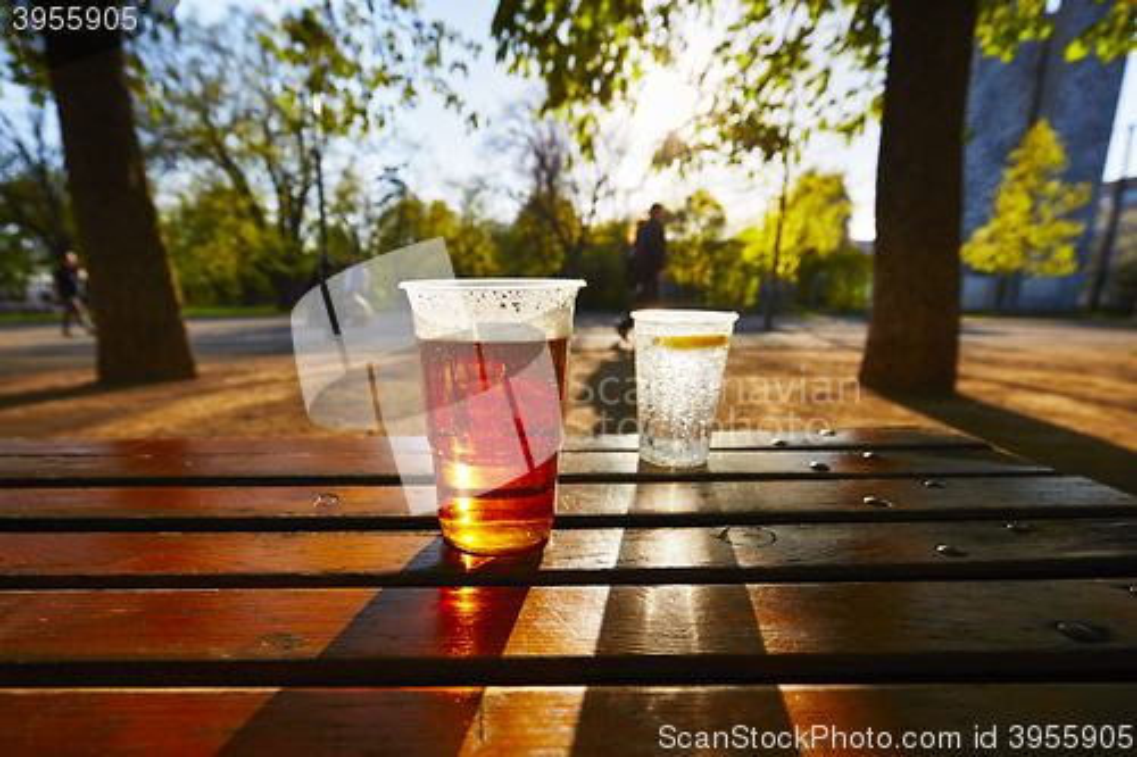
How far away does the tree trunk near column 114, row 212 sit from the point where this was shot? -> 343 centimetres.
How far away does the spot at pixel column 469, row 508 sit from the point where this was shot? -> 108 centimetres.
How far away does the spot at pixel column 942, row 267 sit from the point where this was shot? -> 318 centimetres.
